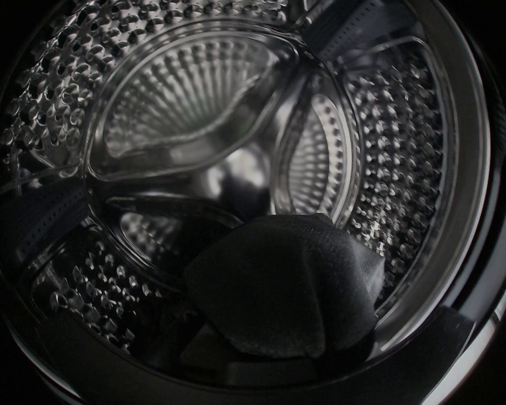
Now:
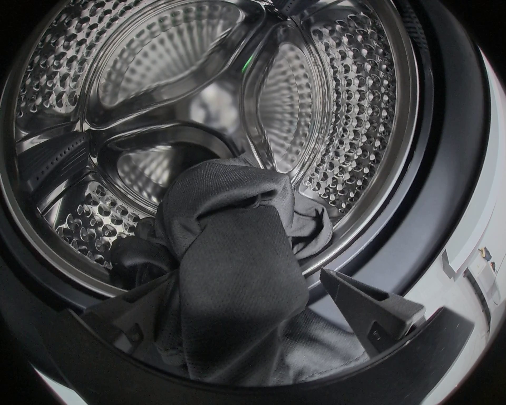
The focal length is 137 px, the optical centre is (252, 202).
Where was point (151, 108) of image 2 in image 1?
[161, 171]
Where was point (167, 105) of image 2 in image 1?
[179, 171]
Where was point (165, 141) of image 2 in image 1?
[175, 212]
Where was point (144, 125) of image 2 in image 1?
[151, 190]
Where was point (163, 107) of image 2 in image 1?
[175, 174]
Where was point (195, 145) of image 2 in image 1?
[211, 222]
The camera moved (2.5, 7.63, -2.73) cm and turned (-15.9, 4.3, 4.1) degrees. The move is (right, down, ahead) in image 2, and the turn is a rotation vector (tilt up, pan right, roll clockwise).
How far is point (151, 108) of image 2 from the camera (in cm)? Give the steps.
In image 1: (161, 171)
Lens distortion: too large to triangulate
Depth ≈ 15.5 cm
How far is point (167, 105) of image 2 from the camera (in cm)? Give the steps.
In image 1: (179, 171)
Lens distortion: too large to triangulate
Depth ≈ 15.9 cm
